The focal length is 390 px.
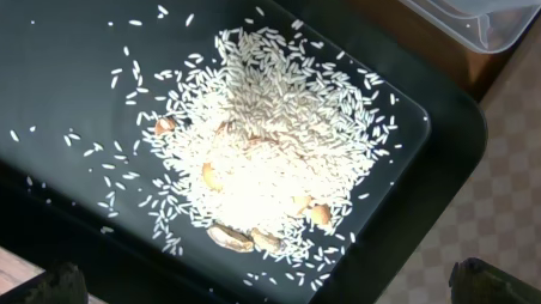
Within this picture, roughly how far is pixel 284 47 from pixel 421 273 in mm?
166

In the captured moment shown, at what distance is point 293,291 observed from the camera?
24.5cm

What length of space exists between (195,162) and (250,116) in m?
0.041

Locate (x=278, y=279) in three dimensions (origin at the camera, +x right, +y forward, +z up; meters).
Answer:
(0.005, 0.243, -0.079)

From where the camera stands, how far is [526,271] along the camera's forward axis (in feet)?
0.837

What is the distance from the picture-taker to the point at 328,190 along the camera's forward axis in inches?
9.11

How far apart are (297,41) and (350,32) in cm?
3.0

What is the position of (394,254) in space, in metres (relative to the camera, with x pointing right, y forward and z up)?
(0.068, 0.214, -0.056)

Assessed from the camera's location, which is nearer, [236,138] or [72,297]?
[72,297]

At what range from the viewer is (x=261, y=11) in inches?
8.28

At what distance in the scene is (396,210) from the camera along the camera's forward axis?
9.07 inches

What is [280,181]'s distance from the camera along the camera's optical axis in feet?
0.742

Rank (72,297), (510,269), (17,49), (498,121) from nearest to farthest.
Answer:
(72,297) → (17,49) → (498,121) → (510,269)

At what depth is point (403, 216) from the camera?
0.223 m

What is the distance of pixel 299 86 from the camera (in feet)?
0.716

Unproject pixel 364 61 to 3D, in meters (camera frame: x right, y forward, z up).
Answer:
(0.053, 0.218, 0.051)

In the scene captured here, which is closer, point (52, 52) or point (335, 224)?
point (52, 52)

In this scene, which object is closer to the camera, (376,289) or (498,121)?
(376,289)

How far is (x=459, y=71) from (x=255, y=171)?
13.3cm

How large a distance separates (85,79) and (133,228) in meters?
0.089

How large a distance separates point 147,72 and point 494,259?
0.243m

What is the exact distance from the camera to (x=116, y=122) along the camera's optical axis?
21.6 cm

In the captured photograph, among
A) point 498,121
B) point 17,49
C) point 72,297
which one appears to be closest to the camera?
point 72,297
